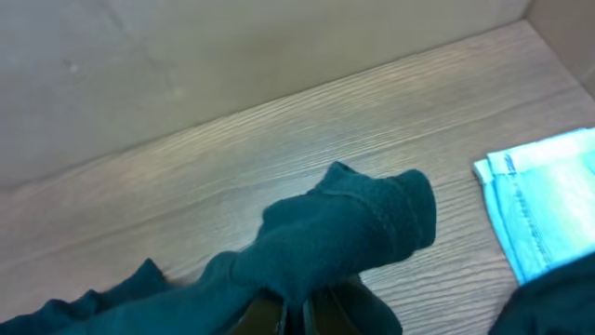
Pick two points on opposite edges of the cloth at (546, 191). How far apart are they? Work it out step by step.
True size ≈ 17.7 cm
Opposite edges: (533, 143), (565, 262)
Apparent size = sqrt((565 - 533)^2 + (262 - 143)^2) = 123 px
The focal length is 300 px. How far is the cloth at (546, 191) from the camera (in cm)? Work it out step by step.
Distance from the camera = focal length * true size / apparent size = 300 * 17.7 / 123 = 43.2 cm
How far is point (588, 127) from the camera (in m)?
0.480
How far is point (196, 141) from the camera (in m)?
0.589
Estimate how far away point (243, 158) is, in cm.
55.9
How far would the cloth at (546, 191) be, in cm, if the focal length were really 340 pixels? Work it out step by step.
Distance from the camera = focal length * true size / apparent size = 340 * 17.7 / 123 = 48.9 cm
